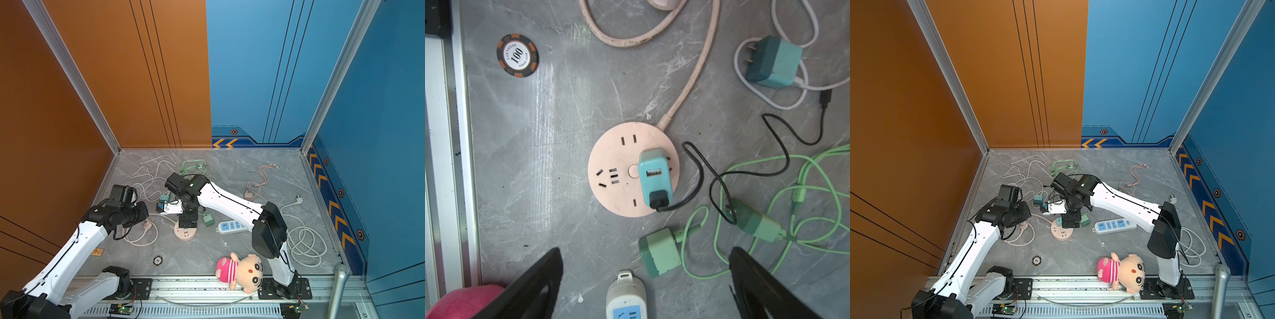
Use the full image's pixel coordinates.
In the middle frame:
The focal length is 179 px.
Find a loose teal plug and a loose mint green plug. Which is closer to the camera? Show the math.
Loose teal plug: at (774, 63), depth ≈ 19.4 cm
Loose mint green plug: at (660, 255), depth ≈ 21.8 cm
Compare the depths: 19.4 < 21.8
Closer: loose teal plug
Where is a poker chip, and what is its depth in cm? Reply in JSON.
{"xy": [517, 55], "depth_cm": 18.8}
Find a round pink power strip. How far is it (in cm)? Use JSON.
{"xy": [617, 171], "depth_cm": 19.3}
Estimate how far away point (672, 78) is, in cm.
21.1
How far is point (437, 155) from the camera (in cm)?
19.9
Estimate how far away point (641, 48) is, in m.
0.202
